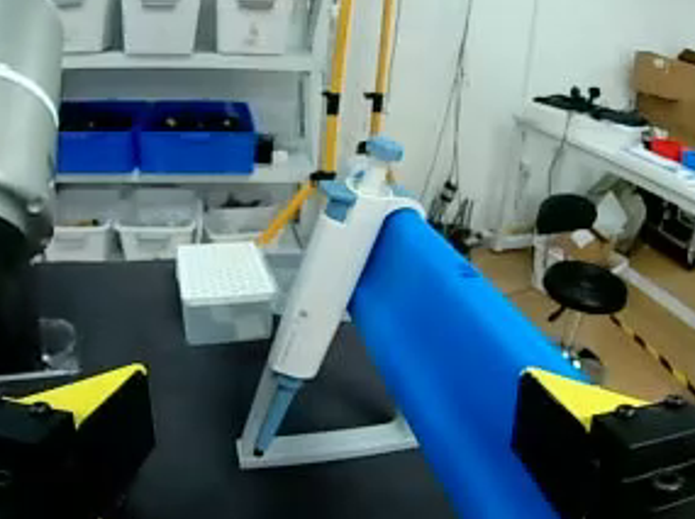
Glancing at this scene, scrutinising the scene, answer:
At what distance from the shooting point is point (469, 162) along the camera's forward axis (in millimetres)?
2710

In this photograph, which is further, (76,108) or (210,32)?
(76,108)

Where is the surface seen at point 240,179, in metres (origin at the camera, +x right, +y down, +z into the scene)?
(-0.385, -0.285, 1.803)

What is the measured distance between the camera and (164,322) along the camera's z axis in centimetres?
59.5

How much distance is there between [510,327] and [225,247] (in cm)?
52.0

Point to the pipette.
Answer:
(332, 278)

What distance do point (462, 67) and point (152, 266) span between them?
2.13m

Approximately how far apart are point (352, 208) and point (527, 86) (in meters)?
2.73

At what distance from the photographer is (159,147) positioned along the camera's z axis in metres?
1.65

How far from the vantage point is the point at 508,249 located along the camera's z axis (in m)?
2.75

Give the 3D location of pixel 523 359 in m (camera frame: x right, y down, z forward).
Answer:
(0.057, 0.034, 0.161)

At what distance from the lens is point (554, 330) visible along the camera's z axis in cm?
203.9

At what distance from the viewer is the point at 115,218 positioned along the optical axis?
6.528 feet

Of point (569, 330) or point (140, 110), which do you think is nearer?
point (569, 330)

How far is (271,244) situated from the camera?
6.397 ft

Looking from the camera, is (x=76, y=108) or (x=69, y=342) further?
(x=76, y=108)

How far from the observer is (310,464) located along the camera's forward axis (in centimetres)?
43.3

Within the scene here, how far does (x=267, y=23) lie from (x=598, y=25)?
212.8cm
